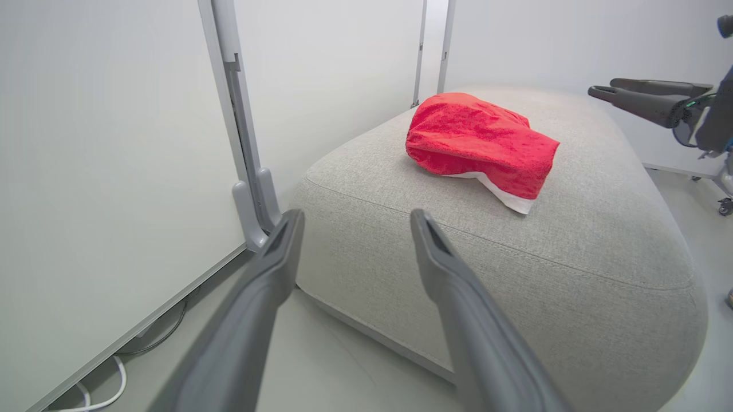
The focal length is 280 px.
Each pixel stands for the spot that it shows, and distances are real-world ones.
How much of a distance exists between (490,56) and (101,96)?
1393 mm

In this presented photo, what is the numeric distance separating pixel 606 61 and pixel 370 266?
126.4 centimetres

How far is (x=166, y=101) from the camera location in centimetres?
45.9

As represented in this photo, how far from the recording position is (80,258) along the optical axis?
0.40m

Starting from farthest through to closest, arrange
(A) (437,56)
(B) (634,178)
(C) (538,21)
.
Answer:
(A) (437,56), (C) (538,21), (B) (634,178)

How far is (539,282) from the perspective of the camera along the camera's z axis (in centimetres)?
28.6

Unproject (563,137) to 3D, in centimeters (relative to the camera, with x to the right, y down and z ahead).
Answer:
(36.6, -11.2, 50.8)

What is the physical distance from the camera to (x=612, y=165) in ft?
1.34

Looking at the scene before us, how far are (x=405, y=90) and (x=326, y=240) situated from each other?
1135 mm

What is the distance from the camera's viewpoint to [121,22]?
37.7cm

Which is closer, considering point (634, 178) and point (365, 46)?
point (634, 178)

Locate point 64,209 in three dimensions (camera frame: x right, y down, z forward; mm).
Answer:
(-421, 16, 372)

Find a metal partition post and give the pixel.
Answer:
[247,143]

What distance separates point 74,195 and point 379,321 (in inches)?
18.91

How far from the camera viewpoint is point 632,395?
0.27 meters

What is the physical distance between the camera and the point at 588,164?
40.7cm

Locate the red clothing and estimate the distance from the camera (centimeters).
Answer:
(475, 143), 34.2 centimeters

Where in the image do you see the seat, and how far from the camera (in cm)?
(515, 257), 29.9 cm

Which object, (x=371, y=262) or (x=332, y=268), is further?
(x=332, y=268)

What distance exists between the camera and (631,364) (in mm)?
256
